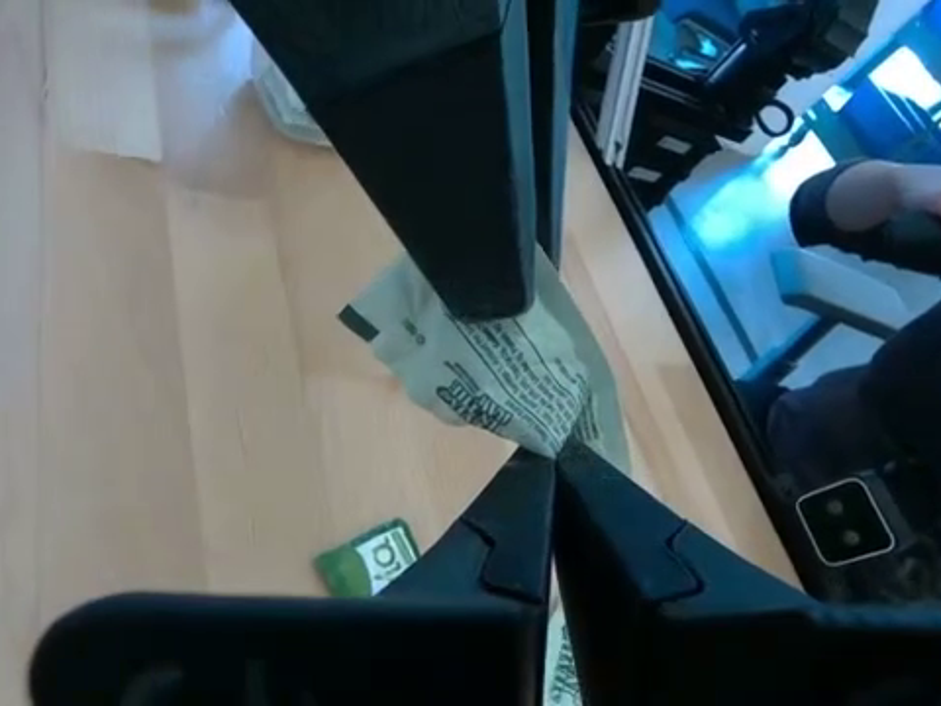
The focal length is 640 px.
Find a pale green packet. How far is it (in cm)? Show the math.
Pixel: (504, 373)
Edge pixels: (449, 422), (577, 309)
Span in pixels = sqrt((577 - 449)**2 + (422 - 309)**2) = 171 px
True span ~ 2.8 cm
Depth = focal length * true span / span in pixels = 640 * 2.8 / 171 = 10.5 cm
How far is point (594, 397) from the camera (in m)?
0.11
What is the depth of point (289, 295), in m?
0.29
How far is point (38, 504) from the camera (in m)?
0.20
